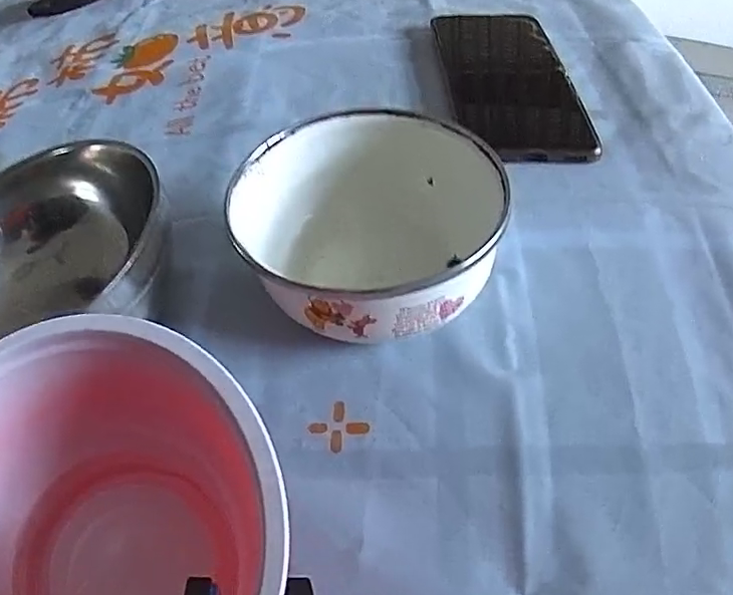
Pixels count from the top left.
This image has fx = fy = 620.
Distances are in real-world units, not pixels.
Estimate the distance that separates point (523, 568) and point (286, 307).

123 mm

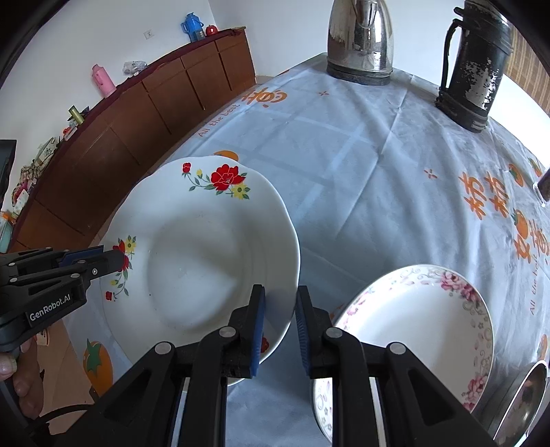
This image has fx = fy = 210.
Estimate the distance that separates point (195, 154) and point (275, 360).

296 mm

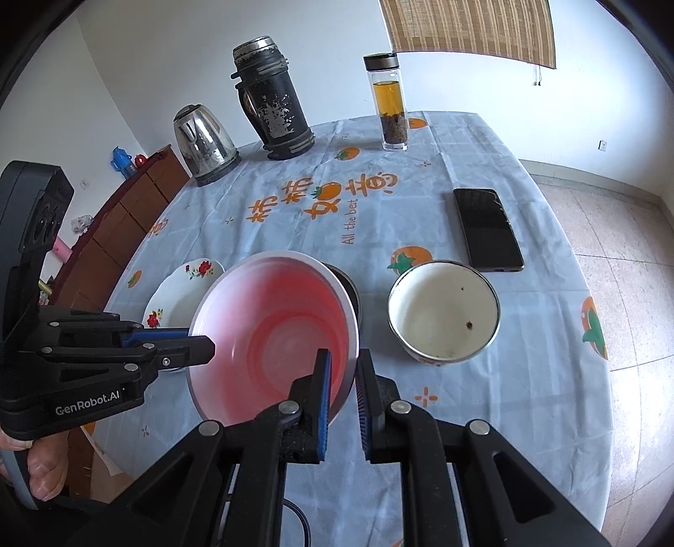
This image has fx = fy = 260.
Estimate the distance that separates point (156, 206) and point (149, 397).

2309 mm

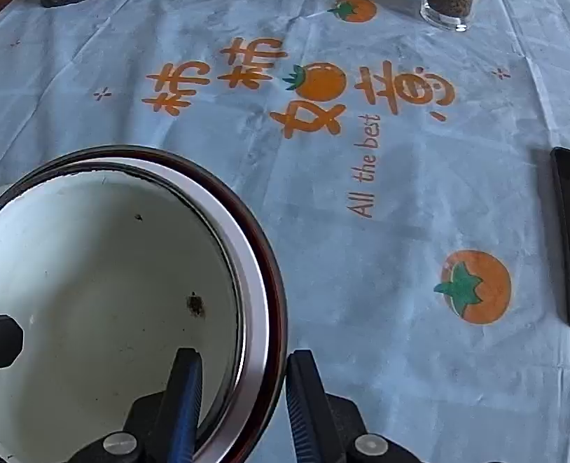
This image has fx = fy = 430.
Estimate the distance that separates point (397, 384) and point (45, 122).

387 mm

